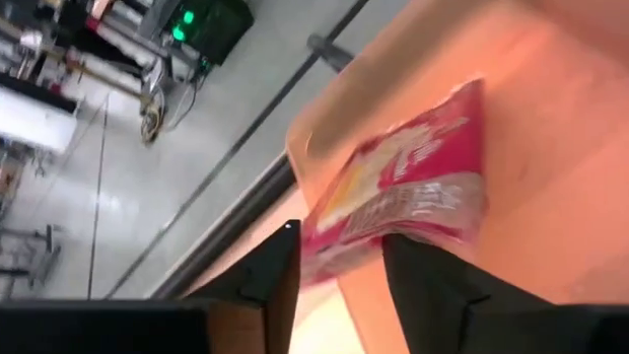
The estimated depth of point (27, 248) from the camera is 414 centimetres.
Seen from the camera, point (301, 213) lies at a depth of 31 centimetres.
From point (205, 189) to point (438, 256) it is 245 centimetres.
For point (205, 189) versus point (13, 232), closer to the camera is point (205, 189).
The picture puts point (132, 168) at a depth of 343 centimetres.
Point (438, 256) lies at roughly 8 centimetres from the camera.
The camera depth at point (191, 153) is 271 centimetres.
